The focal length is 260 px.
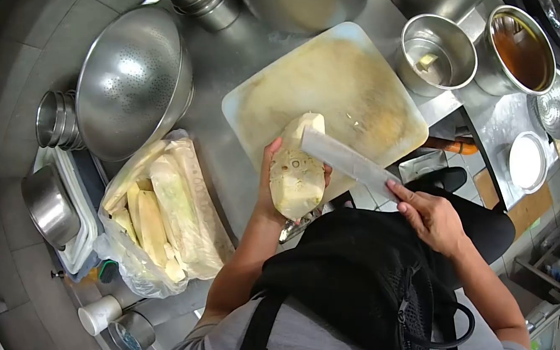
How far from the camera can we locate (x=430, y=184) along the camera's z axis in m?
0.907

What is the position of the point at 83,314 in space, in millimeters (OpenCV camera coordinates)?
(-690, 473, 599)

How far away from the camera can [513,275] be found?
1.107 metres

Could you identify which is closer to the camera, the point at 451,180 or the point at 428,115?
the point at 428,115

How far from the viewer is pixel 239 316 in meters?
0.243

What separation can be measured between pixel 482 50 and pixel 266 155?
58.6 centimetres

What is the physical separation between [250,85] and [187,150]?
0.714 feet

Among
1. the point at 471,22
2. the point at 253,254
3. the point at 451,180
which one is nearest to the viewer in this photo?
the point at 253,254

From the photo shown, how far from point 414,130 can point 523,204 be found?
55.81 inches

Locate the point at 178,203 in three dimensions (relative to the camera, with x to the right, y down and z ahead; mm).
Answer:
(-224, 61, 537)

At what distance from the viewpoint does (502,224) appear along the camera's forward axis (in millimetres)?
524

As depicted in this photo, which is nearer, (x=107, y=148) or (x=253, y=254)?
(x=253, y=254)

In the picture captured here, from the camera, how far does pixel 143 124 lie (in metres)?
0.648

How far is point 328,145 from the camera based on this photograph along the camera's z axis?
399 mm

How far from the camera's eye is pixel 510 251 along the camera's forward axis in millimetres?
1184

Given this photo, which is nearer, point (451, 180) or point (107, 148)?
point (107, 148)

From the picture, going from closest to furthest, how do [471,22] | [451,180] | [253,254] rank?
[253,254]
[471,22]
[451,180]

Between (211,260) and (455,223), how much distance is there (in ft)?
1.666

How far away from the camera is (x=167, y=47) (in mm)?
589

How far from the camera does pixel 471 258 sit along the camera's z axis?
31.9 centimetres

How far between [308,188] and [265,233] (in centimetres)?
11.1

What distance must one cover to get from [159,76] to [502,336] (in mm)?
940

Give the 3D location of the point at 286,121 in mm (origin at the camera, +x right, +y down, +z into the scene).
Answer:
(14, -122, 584)
